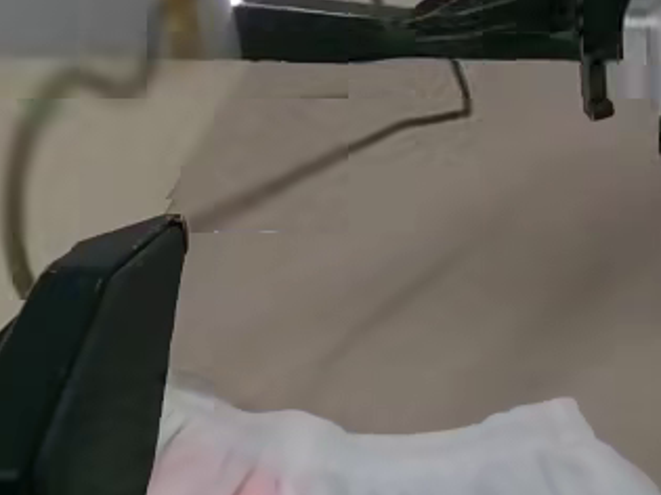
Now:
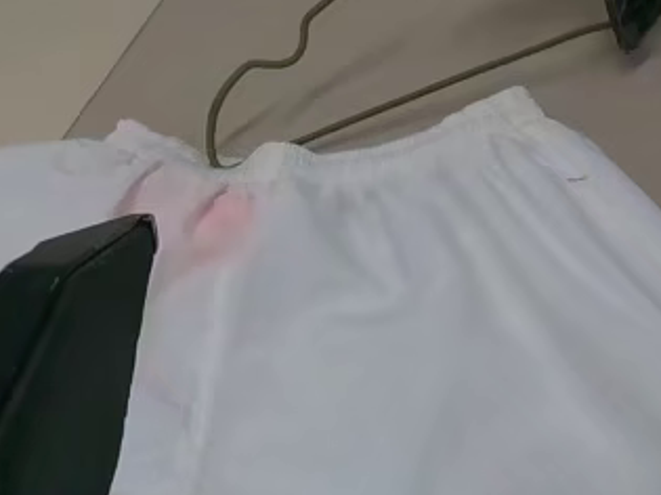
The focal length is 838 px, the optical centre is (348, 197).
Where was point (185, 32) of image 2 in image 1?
hidden
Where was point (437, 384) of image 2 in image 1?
out of view
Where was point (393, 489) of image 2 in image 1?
out of view
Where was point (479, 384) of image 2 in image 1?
out of view
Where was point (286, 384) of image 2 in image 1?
out of view
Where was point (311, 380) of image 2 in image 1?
out of view
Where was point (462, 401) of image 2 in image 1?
out of view
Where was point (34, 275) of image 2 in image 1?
on the gripper
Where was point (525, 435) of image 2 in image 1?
out of view
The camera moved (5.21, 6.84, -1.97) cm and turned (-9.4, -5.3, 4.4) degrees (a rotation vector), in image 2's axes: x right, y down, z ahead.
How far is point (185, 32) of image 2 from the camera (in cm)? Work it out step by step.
In image 1: hidden, so can't triangulate
Depth ≈ 58.9 cm
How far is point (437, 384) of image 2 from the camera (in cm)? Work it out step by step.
In image 1: out of view, so can't triangulate
Depth ≈ 32.9 cm
